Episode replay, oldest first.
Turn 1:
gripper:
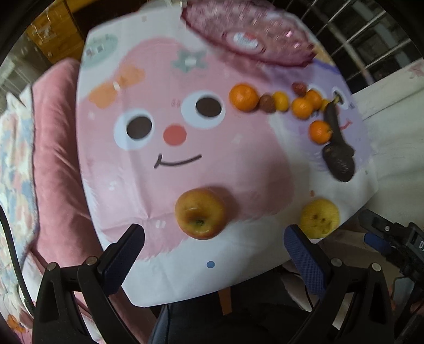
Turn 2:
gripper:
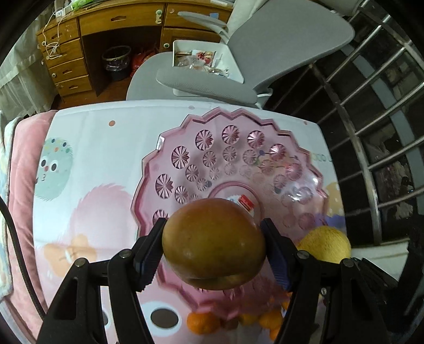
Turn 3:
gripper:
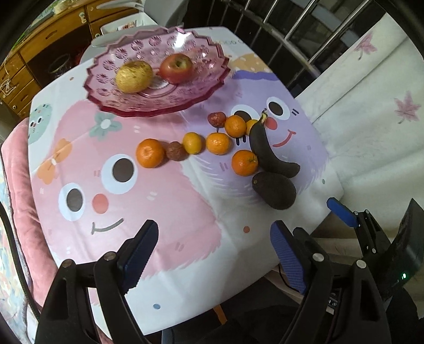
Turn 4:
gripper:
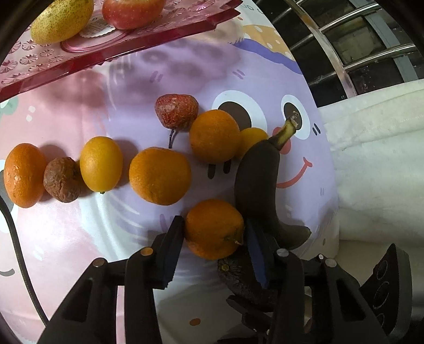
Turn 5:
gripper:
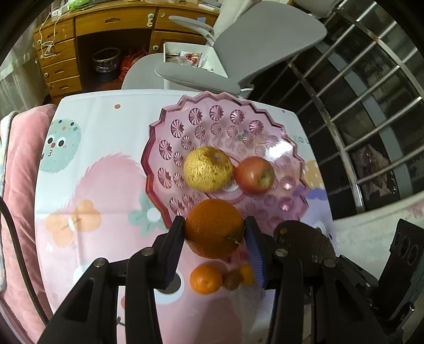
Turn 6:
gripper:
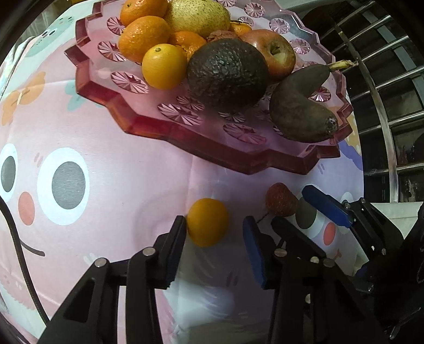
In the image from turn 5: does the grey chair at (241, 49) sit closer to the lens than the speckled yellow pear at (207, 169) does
No
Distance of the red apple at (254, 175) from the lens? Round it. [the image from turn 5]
I'd estimate 25 cm.
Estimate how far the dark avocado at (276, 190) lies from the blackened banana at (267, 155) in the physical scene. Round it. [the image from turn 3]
Straight line: 6 cm.
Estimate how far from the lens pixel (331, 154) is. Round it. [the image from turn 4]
I'd say 24 cm.
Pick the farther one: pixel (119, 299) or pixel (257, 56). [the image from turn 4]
Pixel (257, 56).
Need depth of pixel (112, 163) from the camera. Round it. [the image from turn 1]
I'd estimate 22 cm.
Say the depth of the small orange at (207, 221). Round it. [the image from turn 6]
Close to 11 cm.
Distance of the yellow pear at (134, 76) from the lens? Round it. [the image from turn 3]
24 cm from the camera.
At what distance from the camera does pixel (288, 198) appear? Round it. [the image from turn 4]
Roughly 18 cm.
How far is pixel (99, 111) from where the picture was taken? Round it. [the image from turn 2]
That's 25 cm.
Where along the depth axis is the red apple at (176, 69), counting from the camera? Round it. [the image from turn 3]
About 26 cm.
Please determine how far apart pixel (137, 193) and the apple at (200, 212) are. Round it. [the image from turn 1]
I'd say 10 cm.
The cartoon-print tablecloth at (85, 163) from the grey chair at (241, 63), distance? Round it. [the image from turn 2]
About 59 cm, straight-line.
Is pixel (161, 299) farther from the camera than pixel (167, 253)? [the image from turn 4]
Yes
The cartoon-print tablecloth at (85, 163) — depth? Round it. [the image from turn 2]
I'd estimate 21 cm.
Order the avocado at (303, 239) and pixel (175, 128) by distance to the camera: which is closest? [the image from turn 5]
It looks like the avocado at (303, 239) is nearer.
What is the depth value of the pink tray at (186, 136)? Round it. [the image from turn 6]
The pink tray at (186, 136) sits about 7 cm away.
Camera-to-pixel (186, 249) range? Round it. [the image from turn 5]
23 cm, roughly.
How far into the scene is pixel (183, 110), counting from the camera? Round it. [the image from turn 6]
It's about 10 cm away.
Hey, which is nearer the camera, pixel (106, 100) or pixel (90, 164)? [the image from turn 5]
Closer: pixel (90, 164)
